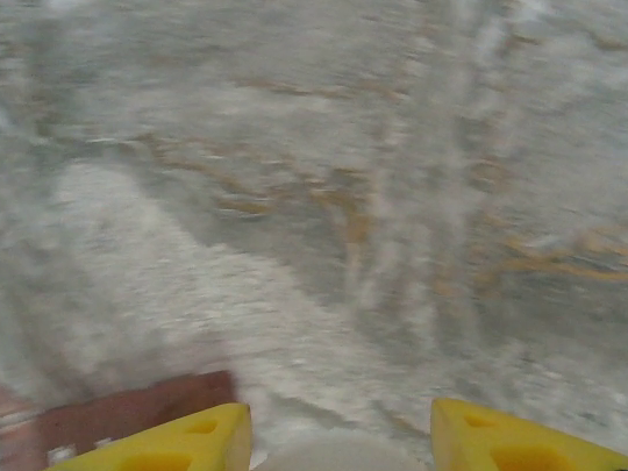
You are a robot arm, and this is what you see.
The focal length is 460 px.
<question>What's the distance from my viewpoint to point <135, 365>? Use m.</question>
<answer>0.200 meters</answer>
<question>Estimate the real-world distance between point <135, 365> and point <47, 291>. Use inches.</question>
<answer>2.7 inches</answer>
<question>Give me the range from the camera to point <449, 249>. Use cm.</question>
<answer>15.2 centimeters</answer>
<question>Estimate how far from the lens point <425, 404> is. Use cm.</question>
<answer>14.8 centimeters</answer>
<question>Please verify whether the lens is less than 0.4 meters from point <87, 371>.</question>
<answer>yes</answer>
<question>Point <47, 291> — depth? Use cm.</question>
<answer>22.8 centimeters</answer>
